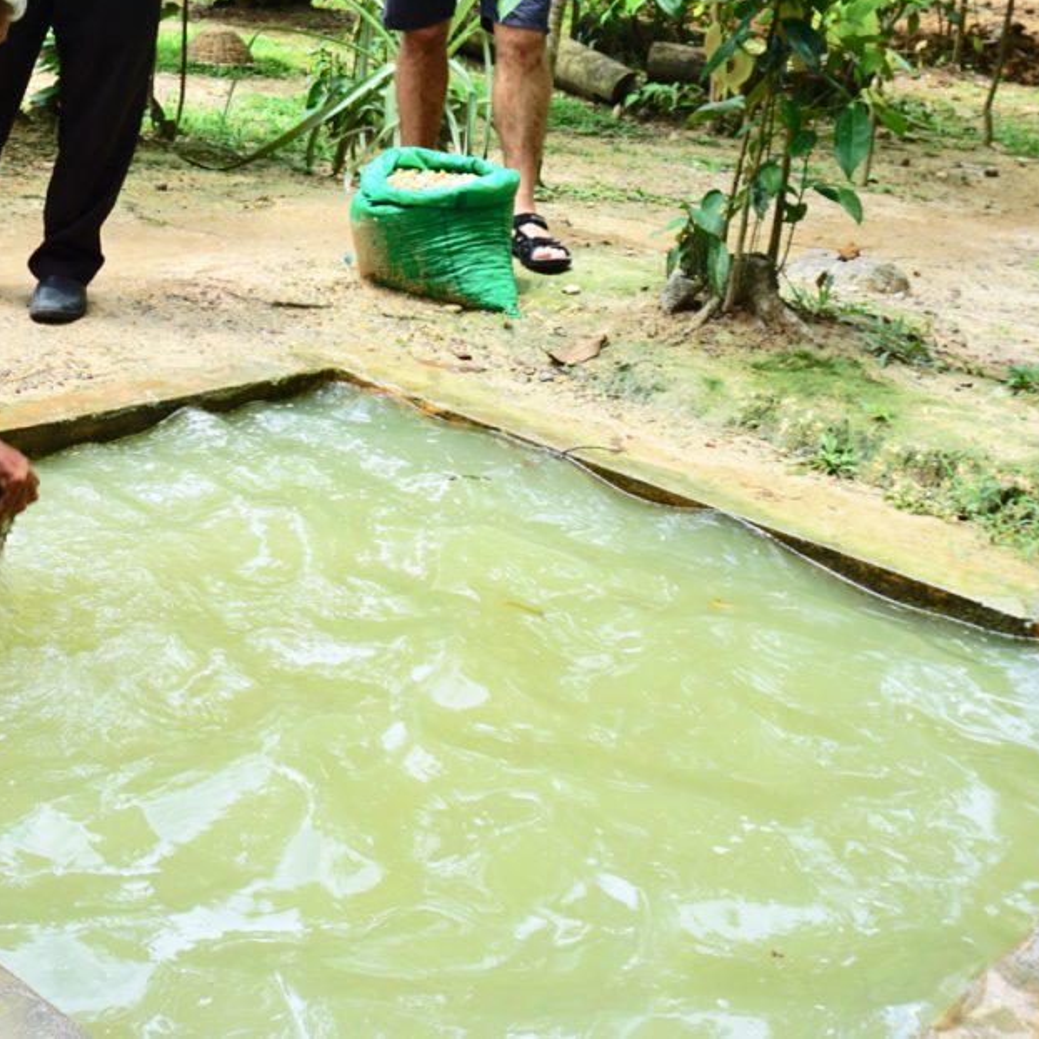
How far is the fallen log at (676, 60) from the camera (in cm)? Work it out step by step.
Endpoints: (645, 61), (705, 61)
Actual size ≈ 38.0 cm
Apparent size = 705 - 645 = 60 px
Focal length ≈ 1530 px
Depth = focal length * actual size / apparent size = 1530 * 38.0 / 60 = 969.0 cm
